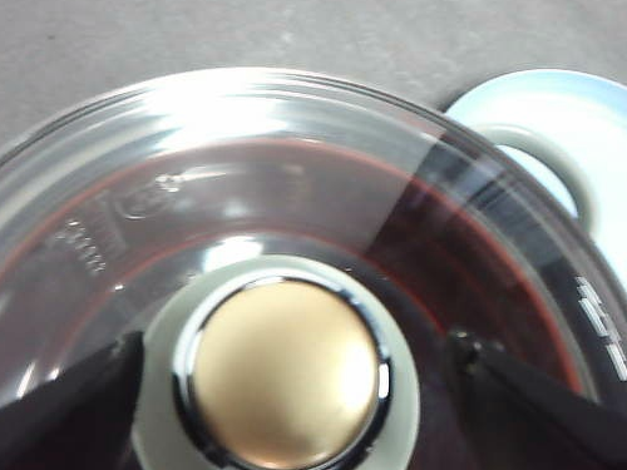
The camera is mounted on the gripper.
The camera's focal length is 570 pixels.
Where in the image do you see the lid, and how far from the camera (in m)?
(261, 171), 0.22 m
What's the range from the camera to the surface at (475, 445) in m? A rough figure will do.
0.12 m.
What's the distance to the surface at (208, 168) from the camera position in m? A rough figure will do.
0.22 m.
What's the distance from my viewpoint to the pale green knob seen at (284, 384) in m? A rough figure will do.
0.11 m.
